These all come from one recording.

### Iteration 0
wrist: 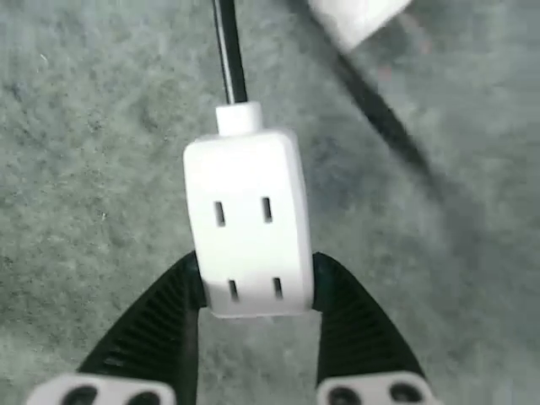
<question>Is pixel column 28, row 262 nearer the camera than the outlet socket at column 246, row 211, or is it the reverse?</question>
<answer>The outlet socket at column 246, row 211.</answer>

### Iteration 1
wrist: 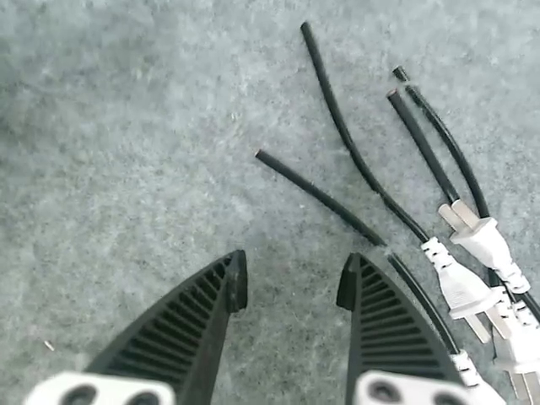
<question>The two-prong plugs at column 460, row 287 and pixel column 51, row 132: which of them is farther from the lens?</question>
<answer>The two-prong plugs at column 460, row 287.</answer>
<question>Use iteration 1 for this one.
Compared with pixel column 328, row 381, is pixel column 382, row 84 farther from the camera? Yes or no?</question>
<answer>Yes.</answer>
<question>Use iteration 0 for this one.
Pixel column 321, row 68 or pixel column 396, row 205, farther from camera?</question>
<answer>Pixel column 396, row 205.</answer>
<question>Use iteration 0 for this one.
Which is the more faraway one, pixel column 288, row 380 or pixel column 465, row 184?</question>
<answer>Pixel column 288, row 380.</answer>
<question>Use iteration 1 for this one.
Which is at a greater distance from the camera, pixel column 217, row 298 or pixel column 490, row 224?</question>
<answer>Pixel column 490, row 224.</answer>
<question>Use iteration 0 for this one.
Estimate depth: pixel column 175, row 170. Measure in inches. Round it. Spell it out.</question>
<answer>Six inches.</answer>
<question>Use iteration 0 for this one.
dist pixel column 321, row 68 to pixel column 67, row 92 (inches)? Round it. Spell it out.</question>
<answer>Four inches.</answer>
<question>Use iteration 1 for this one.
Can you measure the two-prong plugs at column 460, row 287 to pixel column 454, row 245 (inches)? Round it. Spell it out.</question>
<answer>One inch.</answer>
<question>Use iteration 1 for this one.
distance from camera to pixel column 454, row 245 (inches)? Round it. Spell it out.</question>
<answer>Eight inches.</answer>
